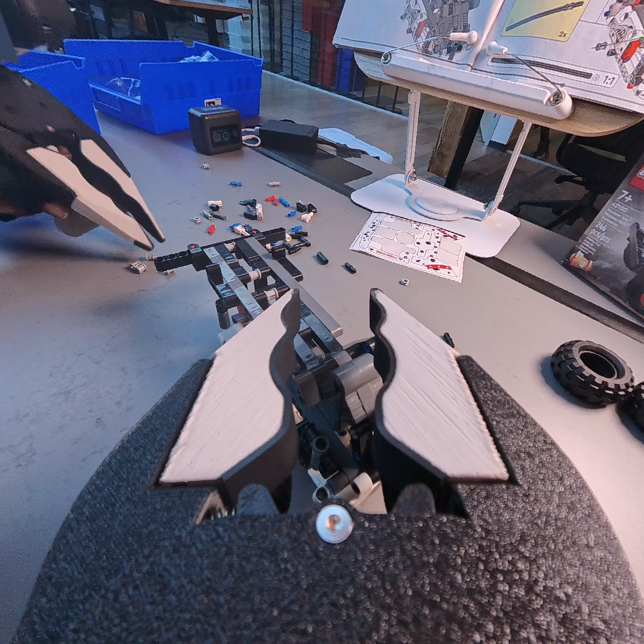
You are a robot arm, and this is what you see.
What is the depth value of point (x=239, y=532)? Roughly 5.1 centimetres
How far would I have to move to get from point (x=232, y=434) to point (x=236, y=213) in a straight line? Roughly 38.5 centimetres
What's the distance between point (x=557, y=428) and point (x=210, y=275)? Roughly 27.3 centimetres
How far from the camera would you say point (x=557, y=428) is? Roughly 22.3 centimetres
